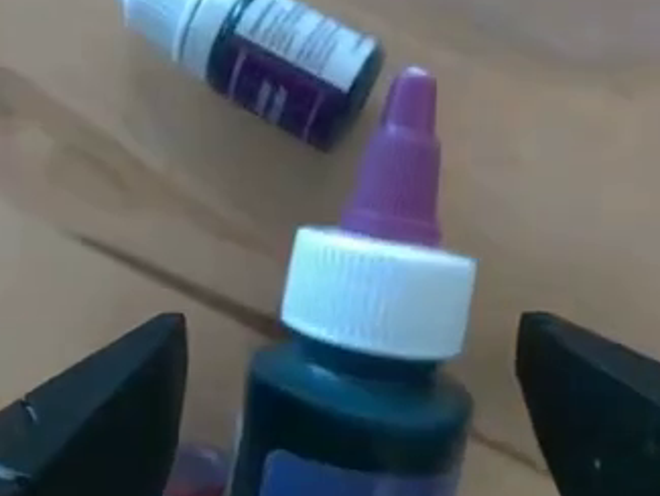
[request] Starting at the white cap at x=378, y=291 in the picture, which horizontal direction leads toward the bottle at x=271, y=51, left or right?
[reply] left
[request] If the white cap at x=378, y=291 is going to bump into the bottle at x=271, y=51 by moving sideways, it has to move which way in the picture, right or left?
[reply] left
